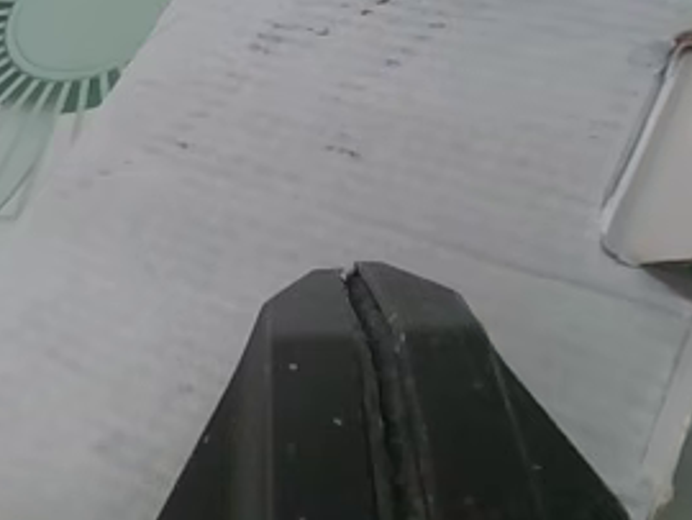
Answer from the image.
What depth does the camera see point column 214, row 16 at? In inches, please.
5.2
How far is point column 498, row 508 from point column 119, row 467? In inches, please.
1.8
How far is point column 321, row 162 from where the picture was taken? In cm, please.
11.3
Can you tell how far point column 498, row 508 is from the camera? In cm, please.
6.4
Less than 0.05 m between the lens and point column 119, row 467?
Nope.
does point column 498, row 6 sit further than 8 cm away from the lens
Yep.
